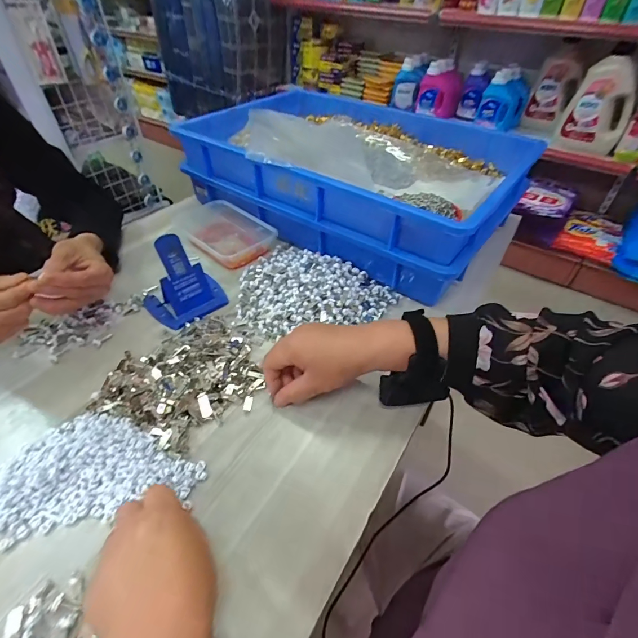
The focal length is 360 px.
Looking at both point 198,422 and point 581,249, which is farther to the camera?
point 581,249

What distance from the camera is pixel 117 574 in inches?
9.21

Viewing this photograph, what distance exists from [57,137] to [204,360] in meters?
1.54

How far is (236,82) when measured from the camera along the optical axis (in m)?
2.06

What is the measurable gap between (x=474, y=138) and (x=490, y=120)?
0.92 metres

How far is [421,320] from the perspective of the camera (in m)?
0.37

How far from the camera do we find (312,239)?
58.3cm

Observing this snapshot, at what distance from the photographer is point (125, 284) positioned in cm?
55.0

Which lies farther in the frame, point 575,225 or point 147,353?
point 575,225

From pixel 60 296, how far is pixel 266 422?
10.74 inches

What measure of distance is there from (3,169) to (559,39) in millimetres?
1374

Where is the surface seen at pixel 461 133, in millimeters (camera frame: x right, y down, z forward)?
(250, -324, 637)

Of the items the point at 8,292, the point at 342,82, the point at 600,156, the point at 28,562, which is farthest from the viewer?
the point at 342,82

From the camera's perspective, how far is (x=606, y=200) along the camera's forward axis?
1522 millimetres

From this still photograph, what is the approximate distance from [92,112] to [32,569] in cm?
168.2

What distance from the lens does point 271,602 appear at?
0.930ft

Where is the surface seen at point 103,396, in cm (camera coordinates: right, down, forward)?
(-23.9, 8.6, 40.4)

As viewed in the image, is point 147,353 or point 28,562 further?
point 147,353

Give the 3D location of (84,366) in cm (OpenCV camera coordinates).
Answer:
(-27.8, 5.7, 43.3)

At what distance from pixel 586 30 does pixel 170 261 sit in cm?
122.2

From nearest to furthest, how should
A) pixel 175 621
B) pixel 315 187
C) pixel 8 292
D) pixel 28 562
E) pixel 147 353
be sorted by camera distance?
pixel 175 621
pixel 28 562
pixel 8 292
pixel 147 353
pixel 315 187

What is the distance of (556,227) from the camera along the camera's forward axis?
4.801 feet

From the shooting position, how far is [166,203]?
76.54 inches
